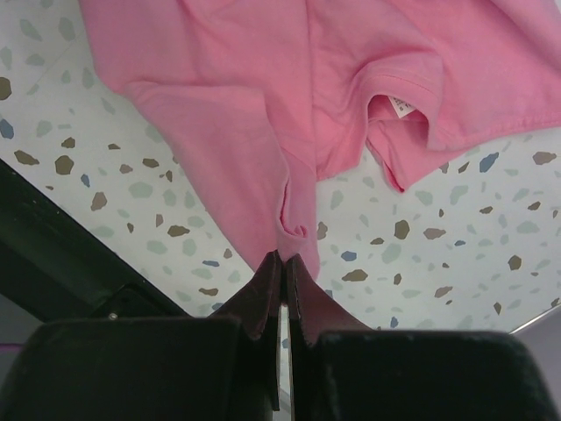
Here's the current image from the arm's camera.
Report the depth value at the surface at 170,313. No need to be exact.
=> I'd say 363mm.
What is the distance between the camera and the surface at 493,296? No need to be exact.
=> That's 381mm.
How far away does the surface at 287,392 sit from the point where this was shot? No need to be exact.
=> Looks like 117mm.
what is distance of the surface at 106,76 to the camera
No need to be exact.
=> 249mm, roughly.
please estimate depth for the surface at 176,383
No need to be exact.
=> Maybe 30mm.
Checking: how far is the surface at 363,83 from my camera right now? No need to be exact.
=> The camera is 259mm from the surface at 363,83.
In this picture, how far from the camera is the surface at 529,391? No need to be exact.
=> Approximately 30mm.
